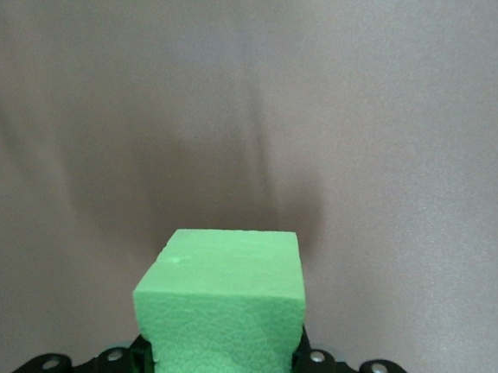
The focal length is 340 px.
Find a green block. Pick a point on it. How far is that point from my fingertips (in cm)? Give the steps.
Where the fingertips would meet: pixel (229, 337), depth ≈ 16.4 cm
Green block: pixel (219, 301), depth ≈ 11.4 cm
Ahead = object depth − fingertip depth = 11.4 − 16.4 = -5.0 cm
Right of the fingertips ≈ 0.0 cm
Down from the fingertips ≈ -3.1 cm
Total distance = √(ahead² + right² + down²) = √((-5.0)² + 0.0² + (-3.1)²) = 5.9 cm
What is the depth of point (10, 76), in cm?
20.1
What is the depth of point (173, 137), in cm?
19.0
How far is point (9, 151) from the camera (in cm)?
21.4
